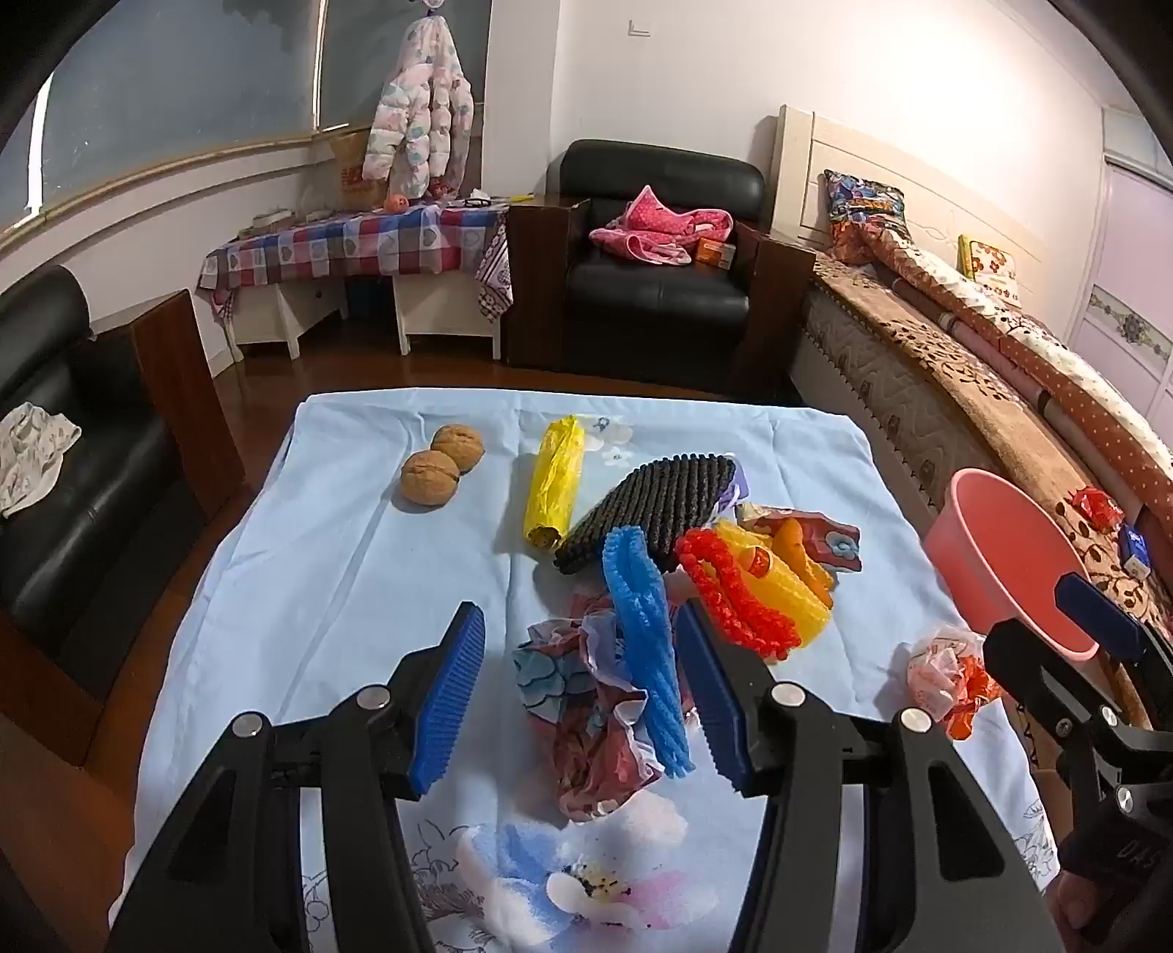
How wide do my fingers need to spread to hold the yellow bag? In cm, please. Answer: 2.9 centimetres
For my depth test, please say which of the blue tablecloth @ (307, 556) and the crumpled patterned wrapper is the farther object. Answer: The blue tablecloth
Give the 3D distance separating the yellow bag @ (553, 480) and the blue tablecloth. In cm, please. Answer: 16.2 centimetres
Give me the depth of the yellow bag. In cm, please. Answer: 26.8 centimetres
